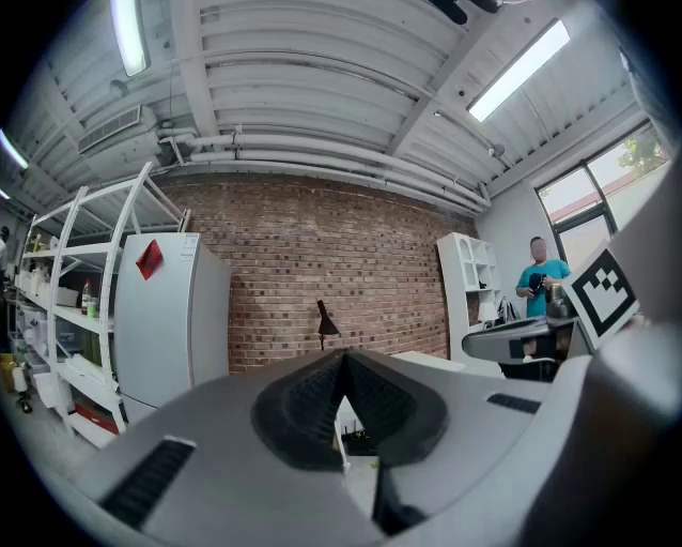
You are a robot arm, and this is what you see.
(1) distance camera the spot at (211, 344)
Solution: About 2.4 ft.
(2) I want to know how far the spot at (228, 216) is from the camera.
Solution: About 4.0 ft.
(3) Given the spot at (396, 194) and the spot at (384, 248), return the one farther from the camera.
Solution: The spot at (396, 194).
